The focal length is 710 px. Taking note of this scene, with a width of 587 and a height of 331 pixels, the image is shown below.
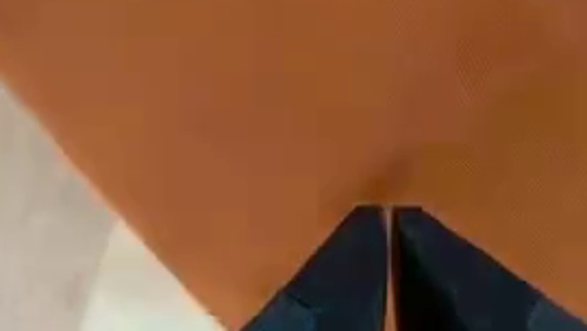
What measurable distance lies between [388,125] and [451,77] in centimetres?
1.3

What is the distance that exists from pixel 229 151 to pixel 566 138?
0.181ft

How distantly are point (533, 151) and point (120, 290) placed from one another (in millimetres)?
84

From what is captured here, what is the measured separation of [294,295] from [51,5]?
0.07 m

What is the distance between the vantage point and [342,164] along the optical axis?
4.62 inches

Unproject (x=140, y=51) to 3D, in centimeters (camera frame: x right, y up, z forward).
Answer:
(-2.5, 1.9, 11.8)

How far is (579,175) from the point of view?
109 mm

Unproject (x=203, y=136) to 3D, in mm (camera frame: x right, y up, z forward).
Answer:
(-15, 5, 122)

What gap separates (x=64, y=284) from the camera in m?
0.15

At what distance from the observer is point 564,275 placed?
0.380 ft

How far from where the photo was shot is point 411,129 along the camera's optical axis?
0.11m

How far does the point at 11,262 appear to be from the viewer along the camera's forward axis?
0.15 meters

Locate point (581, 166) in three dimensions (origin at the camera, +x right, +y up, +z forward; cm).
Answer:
(4.5, 0.0, 10.8)

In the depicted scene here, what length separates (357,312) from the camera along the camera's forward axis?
7.0 cm

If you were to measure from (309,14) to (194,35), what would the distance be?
0.02 m

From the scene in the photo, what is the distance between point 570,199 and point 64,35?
88 millimetres

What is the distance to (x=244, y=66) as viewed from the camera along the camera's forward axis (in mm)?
115

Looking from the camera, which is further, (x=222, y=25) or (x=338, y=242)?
(x=222, y=25)

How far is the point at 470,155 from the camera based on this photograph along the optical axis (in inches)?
4.39

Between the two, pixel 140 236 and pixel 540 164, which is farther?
pixel 140 236

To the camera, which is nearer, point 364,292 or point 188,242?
point 364,292

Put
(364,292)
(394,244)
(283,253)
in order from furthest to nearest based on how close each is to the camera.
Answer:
(283,253), (394,244), (364,292)

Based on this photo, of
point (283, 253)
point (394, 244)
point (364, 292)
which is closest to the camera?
point (364, 292)
